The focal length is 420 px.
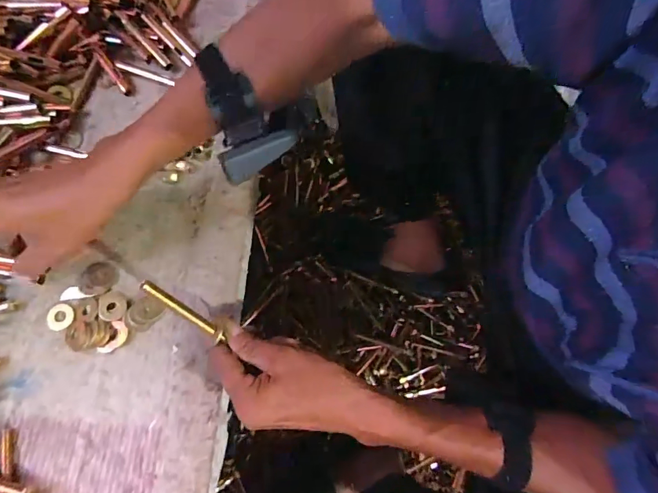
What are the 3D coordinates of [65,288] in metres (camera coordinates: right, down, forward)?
(-0.249, 0.040, 0.399)

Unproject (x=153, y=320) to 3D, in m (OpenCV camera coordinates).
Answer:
(-0.162, 0.069, 0.390)

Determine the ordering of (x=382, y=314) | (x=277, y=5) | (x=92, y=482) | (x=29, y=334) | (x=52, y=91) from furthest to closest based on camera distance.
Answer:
(x=382, y=314) > (x=52, y=91) > (x=29, y=334) > (x=92, y=482) > (x=277, y=5)

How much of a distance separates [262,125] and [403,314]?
504 mm

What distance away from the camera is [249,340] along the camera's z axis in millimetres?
345

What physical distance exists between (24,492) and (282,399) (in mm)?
224

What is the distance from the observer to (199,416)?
364 mm

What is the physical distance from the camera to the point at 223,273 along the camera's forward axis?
1.326 ft

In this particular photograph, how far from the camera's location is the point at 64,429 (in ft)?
1.190

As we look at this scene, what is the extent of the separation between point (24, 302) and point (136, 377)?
0.134m

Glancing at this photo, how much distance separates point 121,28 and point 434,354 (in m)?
0.676

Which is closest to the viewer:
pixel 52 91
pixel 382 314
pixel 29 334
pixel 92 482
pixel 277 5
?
pixel 277 5

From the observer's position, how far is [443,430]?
1.037ft

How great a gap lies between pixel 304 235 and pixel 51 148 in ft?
1.502

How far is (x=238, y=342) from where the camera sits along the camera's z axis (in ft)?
1.129

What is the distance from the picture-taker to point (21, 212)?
0.331m

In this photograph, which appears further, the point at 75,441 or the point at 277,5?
the point at 75,441

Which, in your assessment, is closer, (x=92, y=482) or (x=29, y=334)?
(x=92, y=482)

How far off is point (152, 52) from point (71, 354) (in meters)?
0.331

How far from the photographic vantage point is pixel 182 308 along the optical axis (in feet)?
1.063

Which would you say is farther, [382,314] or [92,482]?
[382,314]

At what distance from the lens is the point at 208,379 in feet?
1.241

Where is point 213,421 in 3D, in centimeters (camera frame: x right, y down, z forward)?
(-10.1, 15.3, 36.8)
